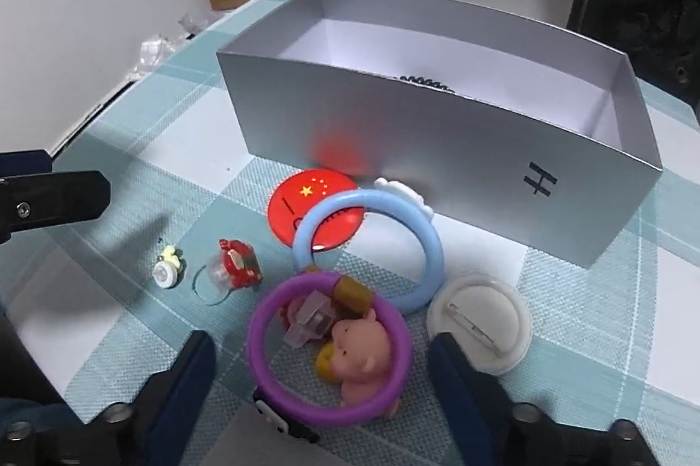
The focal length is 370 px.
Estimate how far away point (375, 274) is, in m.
0.15
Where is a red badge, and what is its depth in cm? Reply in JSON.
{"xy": [309, 186], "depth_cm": 16.6}
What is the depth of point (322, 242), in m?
0.15
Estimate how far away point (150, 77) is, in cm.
25.7
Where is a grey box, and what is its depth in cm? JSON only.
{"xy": [537, 148], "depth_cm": 10.6}
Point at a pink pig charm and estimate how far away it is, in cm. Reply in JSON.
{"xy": [360, 363], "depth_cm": 10.7}
